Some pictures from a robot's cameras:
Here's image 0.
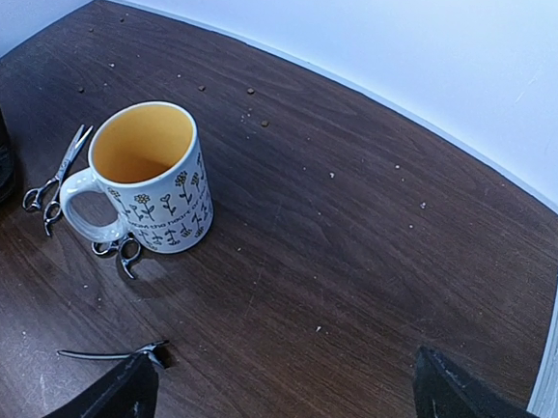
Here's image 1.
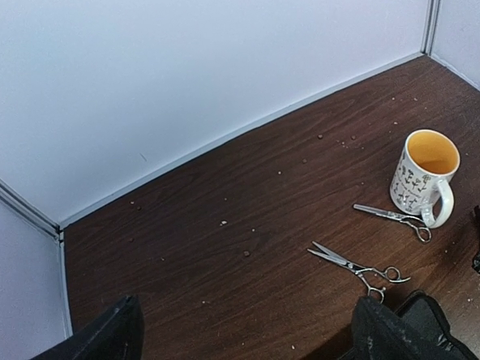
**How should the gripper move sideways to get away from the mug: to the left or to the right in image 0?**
right

